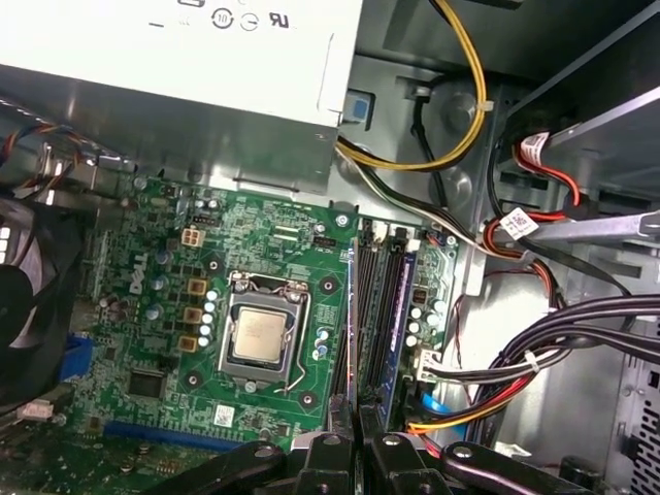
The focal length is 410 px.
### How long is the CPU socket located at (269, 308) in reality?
Around 7.0 centimetres

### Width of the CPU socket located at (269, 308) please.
Around 4.6 centimetres

